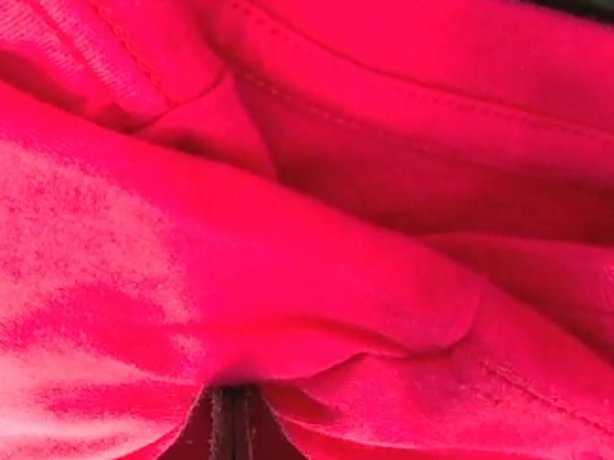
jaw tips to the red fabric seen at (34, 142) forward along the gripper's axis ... 0.6 centimeters
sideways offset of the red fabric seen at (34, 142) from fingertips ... 2.9 centimeters to the left
